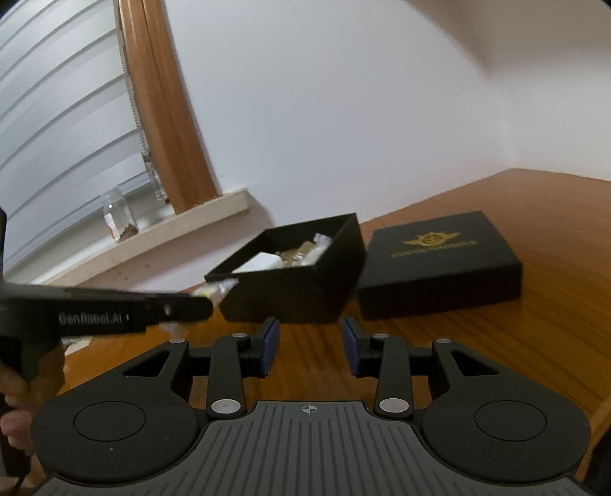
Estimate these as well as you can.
Measured from the camera, point 139,176 is 42.4 cm away.
distance from point 244,305 to point 169,144 is roughly 26.6 cm
As far as I can tell, point 100,232 is 43.5 cm from the camera.
From where the picture was taken, point 212,27 is about 32.5 cm away.
The picture puts point 244,305 at a depth of 26.8 cm.
From where the picture was taken, point 169,144 is about 35.9 cm away.
Relative to the camera, point 456,192 sits at a depth of 45.1 cm.
The camera sees point 266,311 at a depth of 25.9 cm.
